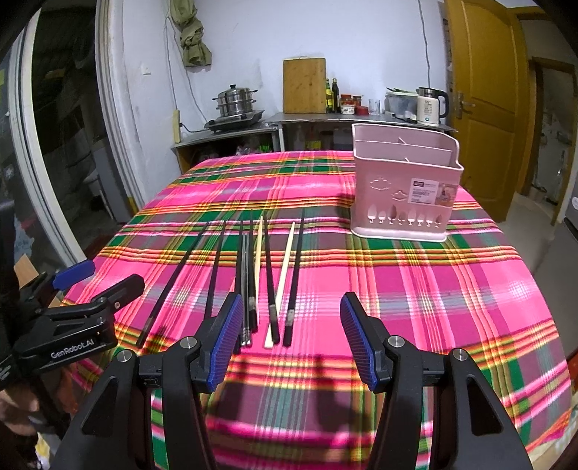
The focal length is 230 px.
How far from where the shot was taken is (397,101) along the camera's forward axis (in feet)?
4.007

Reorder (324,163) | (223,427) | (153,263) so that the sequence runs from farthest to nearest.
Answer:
(324,163), (153,263), (223,427)

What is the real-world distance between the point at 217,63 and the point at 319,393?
6.665ft

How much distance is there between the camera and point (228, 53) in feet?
4.363

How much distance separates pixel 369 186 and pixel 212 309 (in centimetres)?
23.4

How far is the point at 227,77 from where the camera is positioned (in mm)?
1459

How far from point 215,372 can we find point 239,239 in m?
0.267

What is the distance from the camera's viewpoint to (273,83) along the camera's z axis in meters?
1.466

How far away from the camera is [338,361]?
0.170 metres

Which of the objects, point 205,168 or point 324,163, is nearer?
point 324,163

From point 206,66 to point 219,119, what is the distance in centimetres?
67.8

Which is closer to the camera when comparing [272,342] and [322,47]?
[272,342]

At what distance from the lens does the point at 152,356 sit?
67mm

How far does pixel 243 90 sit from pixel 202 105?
0.560 meters

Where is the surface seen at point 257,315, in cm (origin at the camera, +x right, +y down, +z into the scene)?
(-3.2, 8.1, 21.9)

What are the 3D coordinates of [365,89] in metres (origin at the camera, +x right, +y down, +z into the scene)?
(0.568, -1.082, 1.380)

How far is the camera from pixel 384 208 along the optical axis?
0.912 ft

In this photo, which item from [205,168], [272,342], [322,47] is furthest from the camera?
[322,47]

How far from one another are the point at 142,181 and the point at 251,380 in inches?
56.39

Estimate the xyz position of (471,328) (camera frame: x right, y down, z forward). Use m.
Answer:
(0.189, 0.095, 0.165)

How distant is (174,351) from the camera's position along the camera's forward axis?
67mm

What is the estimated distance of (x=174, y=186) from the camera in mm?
559
